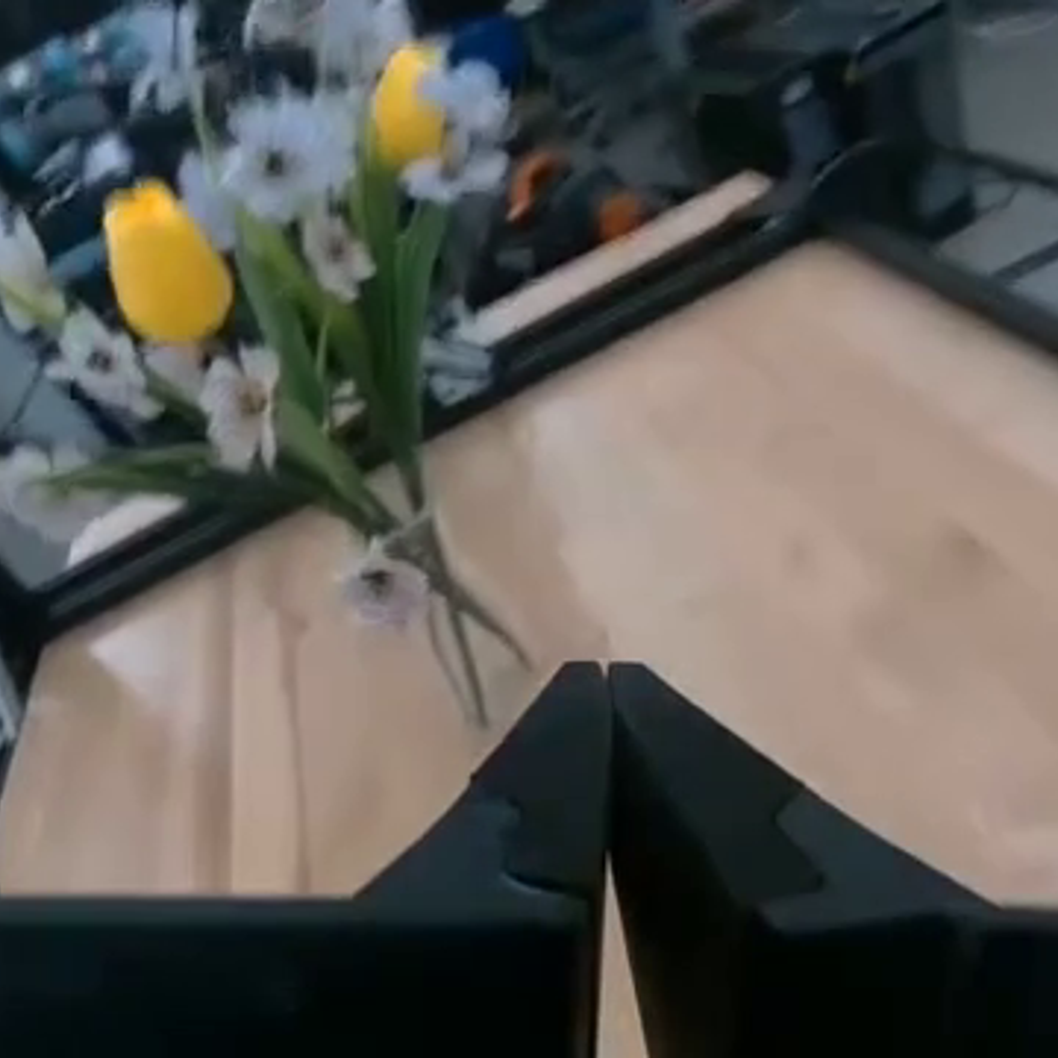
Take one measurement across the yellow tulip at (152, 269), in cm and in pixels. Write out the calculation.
Real size ≈ 3.2 cm
Opposite edges: (117, 287), (206, 242)
Size in pixels = √((206 − 117)² + (287 − 242)²) = 100 px
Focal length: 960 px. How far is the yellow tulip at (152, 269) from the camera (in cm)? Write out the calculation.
Depth = focal length × real size / size in pixels = 960 × 3.2 / 100 = 30.7 cm
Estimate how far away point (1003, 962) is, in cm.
3.5
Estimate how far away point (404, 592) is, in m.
0.299
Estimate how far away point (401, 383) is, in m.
0.340
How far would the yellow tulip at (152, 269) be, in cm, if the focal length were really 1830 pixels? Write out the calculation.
Depth = focal length × real size / size in pixels = 1830 × 3.2 / 100 = 58.6 cm
